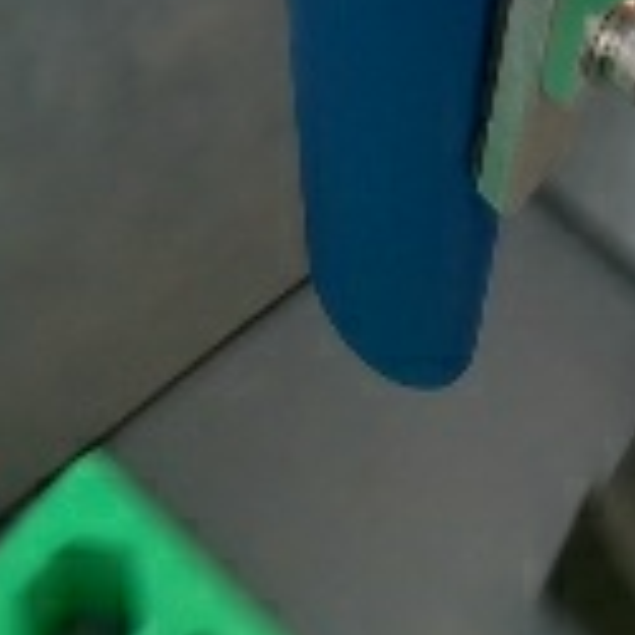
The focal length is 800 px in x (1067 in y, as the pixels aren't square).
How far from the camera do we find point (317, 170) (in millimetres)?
148

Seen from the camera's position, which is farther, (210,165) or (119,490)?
(210,165)

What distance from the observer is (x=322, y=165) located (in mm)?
145

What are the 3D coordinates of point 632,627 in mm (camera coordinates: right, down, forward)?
(156, 114, 401)

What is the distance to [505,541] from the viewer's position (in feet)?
1.50

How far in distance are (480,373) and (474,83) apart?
0.41 meters

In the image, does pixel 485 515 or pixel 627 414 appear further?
pixel 627 414

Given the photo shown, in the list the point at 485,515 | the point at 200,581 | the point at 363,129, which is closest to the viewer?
the point at 363,129

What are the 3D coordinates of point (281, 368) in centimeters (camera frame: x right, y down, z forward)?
(-2.2, 2.3, 50.0)

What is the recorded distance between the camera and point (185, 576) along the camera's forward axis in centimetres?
36.7

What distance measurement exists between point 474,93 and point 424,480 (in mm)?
362

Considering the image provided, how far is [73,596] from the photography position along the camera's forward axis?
0.39 metres

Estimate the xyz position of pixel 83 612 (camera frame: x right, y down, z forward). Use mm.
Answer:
(-112, 105, 398)

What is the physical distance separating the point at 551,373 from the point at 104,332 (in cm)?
28.5

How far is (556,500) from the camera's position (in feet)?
1.56

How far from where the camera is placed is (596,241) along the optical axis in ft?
1.97

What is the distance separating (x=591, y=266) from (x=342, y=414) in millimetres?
226

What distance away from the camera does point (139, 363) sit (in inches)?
18.27

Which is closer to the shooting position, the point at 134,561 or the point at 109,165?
the point at 134,561

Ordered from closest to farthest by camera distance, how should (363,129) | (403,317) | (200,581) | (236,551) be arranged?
(363,129), (403,317), (200,581), (236,551)

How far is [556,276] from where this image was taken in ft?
1.90

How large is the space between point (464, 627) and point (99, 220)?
0.842ft

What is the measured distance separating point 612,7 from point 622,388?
460mm
